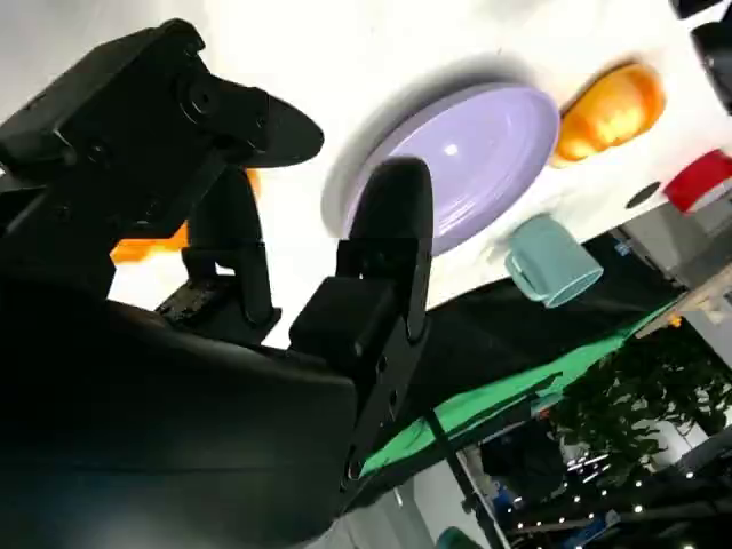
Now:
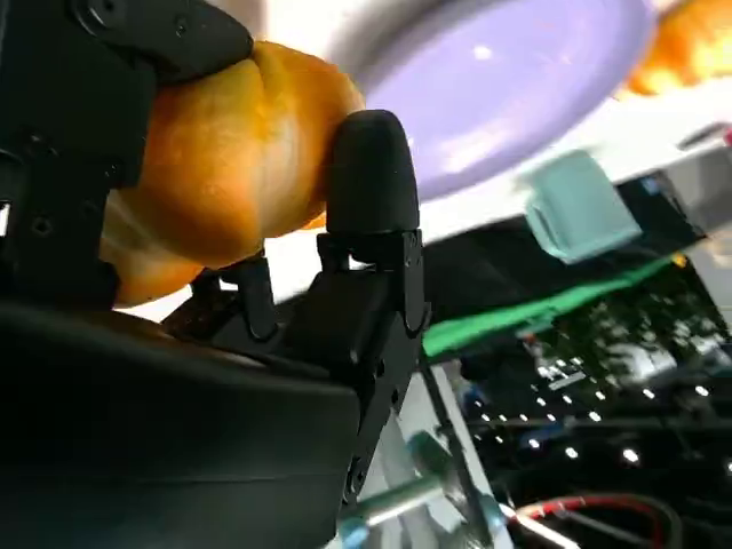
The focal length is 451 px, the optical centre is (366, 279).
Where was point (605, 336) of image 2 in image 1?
[626, 413]
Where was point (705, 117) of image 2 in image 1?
[639, 180]
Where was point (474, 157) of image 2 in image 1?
[453, 222]
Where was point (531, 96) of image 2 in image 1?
[488, 170]
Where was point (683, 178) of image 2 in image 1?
[659, 246]
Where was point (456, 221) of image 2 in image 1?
[450, 286]
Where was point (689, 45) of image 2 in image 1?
[593, 124]
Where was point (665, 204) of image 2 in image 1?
[637, 262]
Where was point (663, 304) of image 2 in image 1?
[678, 373]
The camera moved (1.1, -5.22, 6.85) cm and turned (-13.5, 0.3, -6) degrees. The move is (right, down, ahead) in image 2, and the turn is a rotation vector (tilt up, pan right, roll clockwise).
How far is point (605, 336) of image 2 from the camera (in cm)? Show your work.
Same point in image 1: (626, 413)
Lens distortion: small
With the camera's turn undone = (626, 413) rotated by (13.5, -0.3, 6) degrees = (602, 328)
Shift in y = 328 - 336 = -8 px, too small to triangulate
Estimated depth ≈ 402.9 cm
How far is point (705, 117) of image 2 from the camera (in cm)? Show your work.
Same point in image 1: (639, 180)
Lens distortion: small
With the camera's turn undone = (639, 180) rotated by (13.5, -0.3, 6) degrees = (672, 94)
Shift in x = 672 - 705 = -33 px
Pixels from centre = 672 - 366 = 306 px
Depth = (focal length × move right - pixels from centre × move ahead) / shift = (451 × 1.1 - 306 × 6.85) / (-33) = (496.1 - 2096.1) / (-33) = -1600 / (-33) = 48.5 cm
